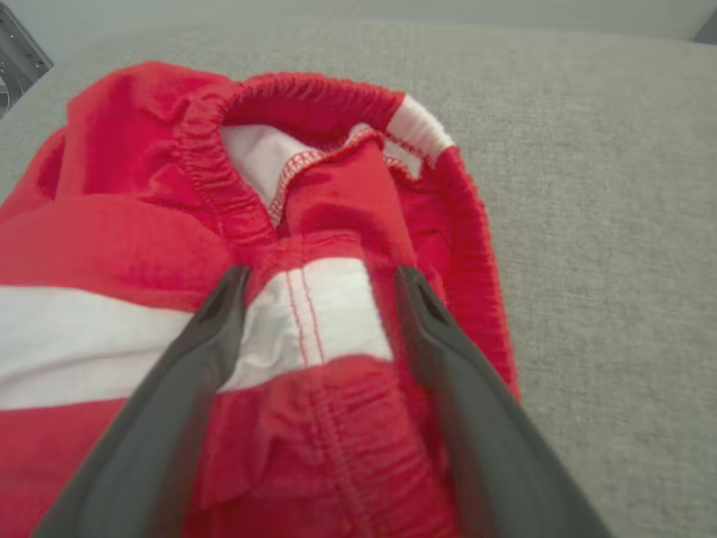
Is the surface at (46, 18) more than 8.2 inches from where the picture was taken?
yep
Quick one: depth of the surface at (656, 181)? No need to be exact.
0.14 meters
